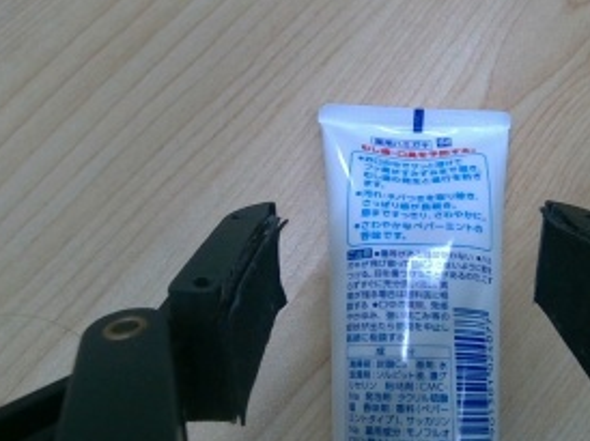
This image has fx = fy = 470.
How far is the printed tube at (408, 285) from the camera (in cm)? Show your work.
Real span ≈ 4.5 cm
Endpoints: (332, 285), (498, 285)
Apparent span = 498 − 332 = 166 px
Distance = focal length × real span ÷ apparent span = 470 × 4.5 ÷ 166 = 12.7 cm
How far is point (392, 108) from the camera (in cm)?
15.1
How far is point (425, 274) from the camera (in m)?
0.123
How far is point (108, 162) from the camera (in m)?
0.157
